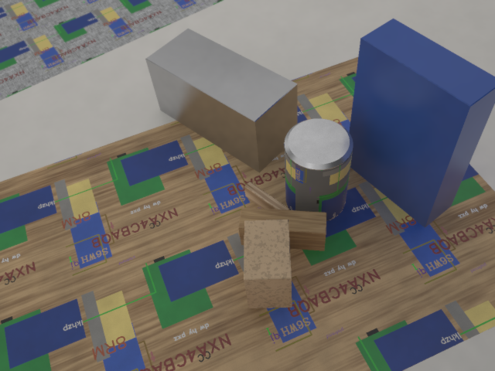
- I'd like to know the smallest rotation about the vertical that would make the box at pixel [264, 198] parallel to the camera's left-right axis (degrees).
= 43
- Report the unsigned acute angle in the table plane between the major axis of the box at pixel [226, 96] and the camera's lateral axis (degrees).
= 41
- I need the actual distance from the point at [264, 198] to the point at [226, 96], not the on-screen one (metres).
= 0.13
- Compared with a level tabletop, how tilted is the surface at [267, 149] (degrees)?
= 90
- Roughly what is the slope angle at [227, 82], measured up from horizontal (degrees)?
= 0
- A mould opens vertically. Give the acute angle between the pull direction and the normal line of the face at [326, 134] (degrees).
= 0
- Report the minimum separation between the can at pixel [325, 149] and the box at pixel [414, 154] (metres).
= 0.03
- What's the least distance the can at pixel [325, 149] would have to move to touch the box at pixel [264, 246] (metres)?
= 0.04
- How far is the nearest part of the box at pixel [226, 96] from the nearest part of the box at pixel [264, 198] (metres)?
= 0.03
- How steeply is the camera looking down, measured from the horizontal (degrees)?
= 53
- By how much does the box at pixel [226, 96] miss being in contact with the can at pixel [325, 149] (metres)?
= 0.05
